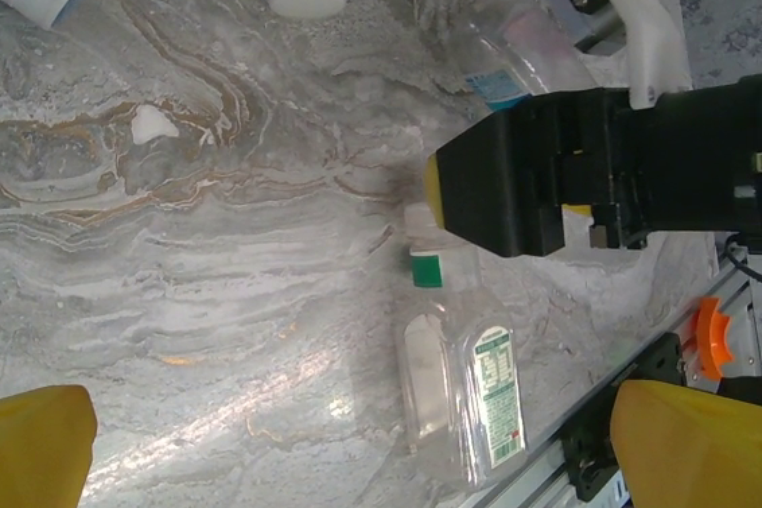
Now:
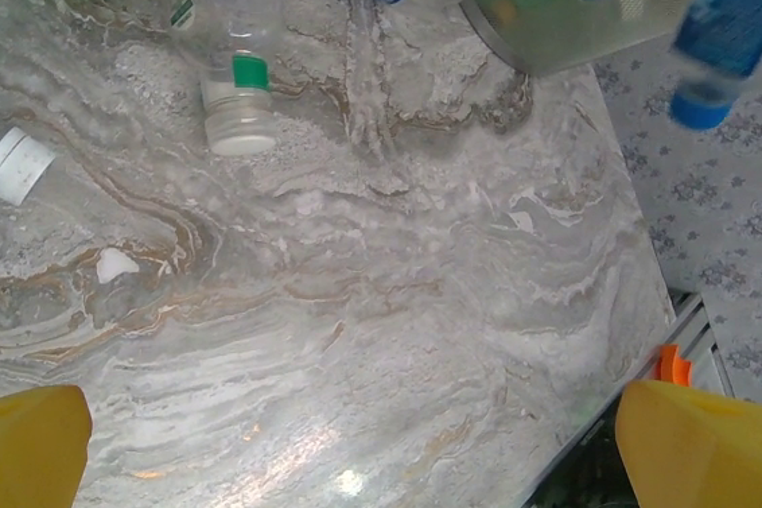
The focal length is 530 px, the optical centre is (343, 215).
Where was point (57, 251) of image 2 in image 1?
[87, 99]
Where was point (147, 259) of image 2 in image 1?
[188, 124]
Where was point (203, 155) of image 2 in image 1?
[258, 14]
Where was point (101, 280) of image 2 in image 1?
[136, 141]
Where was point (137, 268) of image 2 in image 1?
[177, 133]
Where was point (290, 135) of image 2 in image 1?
[354, 8]
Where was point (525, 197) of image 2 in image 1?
hidden
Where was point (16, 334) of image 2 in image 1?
[38, 188]
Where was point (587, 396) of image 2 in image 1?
[624, 339]
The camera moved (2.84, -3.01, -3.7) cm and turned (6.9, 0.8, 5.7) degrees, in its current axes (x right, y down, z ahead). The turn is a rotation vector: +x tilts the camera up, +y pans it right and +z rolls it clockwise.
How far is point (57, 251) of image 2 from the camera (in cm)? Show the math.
Same point in image 1: (87, 99)
Lens distortion: small
With the camera's turn undone = (87, 99) rotated by (-6.9, -0.8, -5.7) degrees = (75, 190)
Parallax in y = 190 - 251 = -61 px
Pixels from centre = 190 - 215 = -25 px
Depth = (focal length × move down - pixels from centre × move ahead) / parallax = (530 × (-3.01) - (-25) × (-3.7)) / (-61) = (-1595.3 - 92.5) / (-61) = -1687.8 / (-61) = 27.7 cm
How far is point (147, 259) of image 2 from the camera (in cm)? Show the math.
Same point in image 1: (188, 124)
Lens distortion: small
With the camera's turn undone = (188, 124) rotated by (-6.9, -0.8, -5.7) degrees = (177, 204)
Parallax in y = 204 - 259 = -55 px
Pixels from centre = 204 - 215 = -11 px
Depth = (focal length × move down - pixels from centre × move ahead) / parallax = (530 × (-3.01) - (-11) × (-3.7)) / (-55) = (-1595.3 - 40.7) / (-55) = -1636 / (-55) = 29.7 cm
